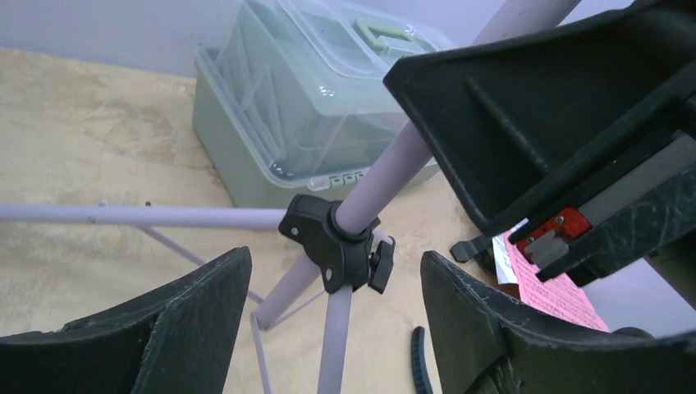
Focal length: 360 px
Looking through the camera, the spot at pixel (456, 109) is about 11.7 cm away.
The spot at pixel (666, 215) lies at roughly 7.7 cm from the camera.
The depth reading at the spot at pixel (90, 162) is 37.3 cm.
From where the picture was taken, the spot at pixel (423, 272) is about 14.2 cm away.
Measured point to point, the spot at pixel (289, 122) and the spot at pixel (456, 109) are 23.2 cm apart.
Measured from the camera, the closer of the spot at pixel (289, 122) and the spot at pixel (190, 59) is the spot at pixel (289, 122).
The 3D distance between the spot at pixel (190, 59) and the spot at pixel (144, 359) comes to 53.6 cm.
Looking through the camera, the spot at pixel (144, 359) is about 7.2 cm away.
